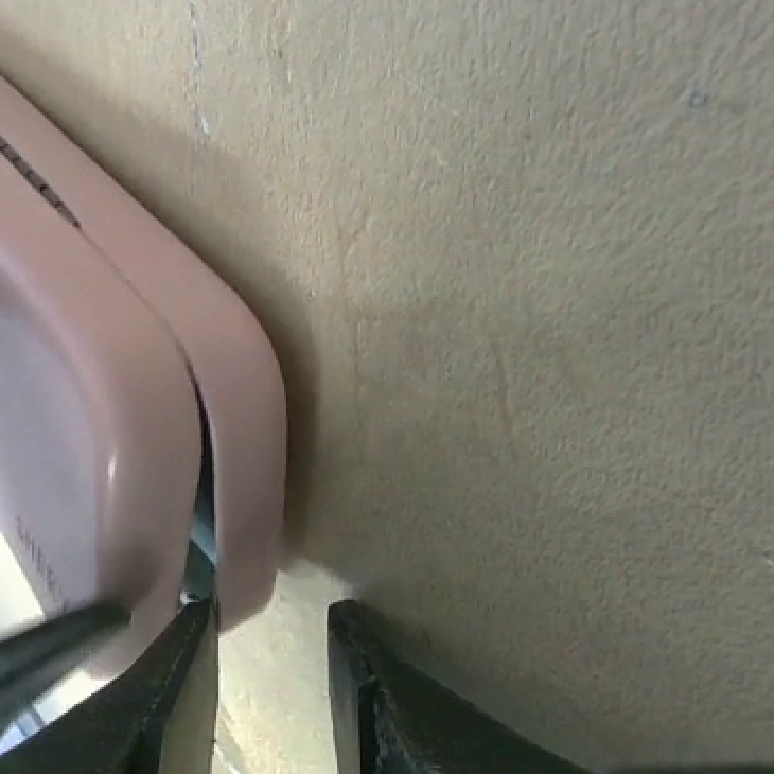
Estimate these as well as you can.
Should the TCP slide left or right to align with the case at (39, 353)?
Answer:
Pretty sure it's left.
